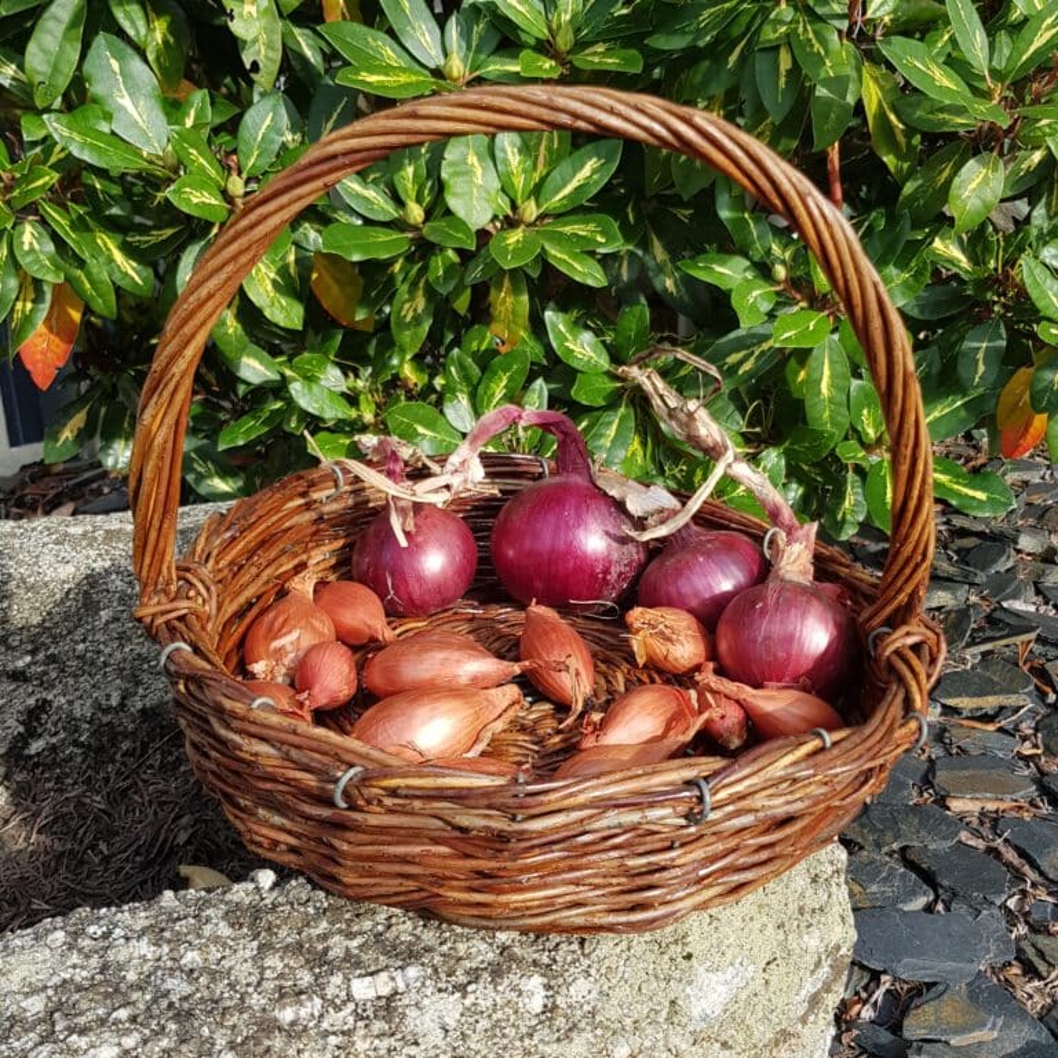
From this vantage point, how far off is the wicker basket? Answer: 674 mm.
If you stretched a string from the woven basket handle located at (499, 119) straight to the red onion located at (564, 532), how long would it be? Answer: 233 mm.
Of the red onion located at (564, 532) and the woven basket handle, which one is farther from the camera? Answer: The red onion.
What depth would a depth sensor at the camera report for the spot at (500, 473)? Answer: 977 mm.
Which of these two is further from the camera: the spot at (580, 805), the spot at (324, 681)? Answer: The spot at (324, 681).
